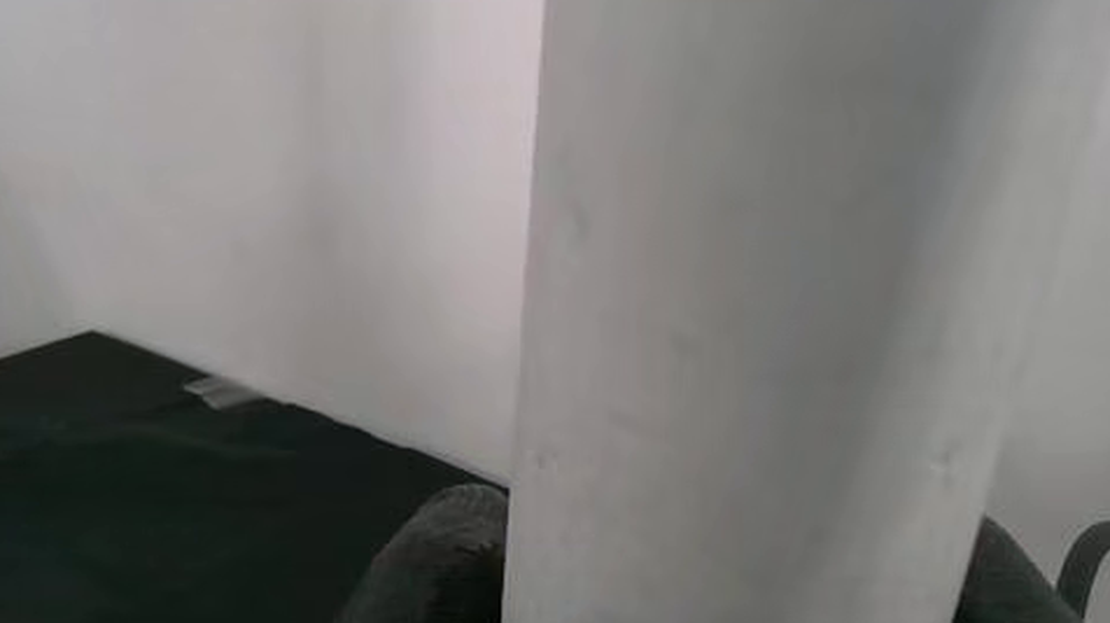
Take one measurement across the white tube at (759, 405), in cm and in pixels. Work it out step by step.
Actual size: about 3.0 cm
Edges: (522, 389), (1002, 423)
Size in pixels = sqrt((1002 - 522)^2 + (423 - 389)^2) = 481 px
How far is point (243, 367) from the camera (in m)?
0.765
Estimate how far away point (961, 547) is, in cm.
6.2
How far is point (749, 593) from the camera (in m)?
0.056
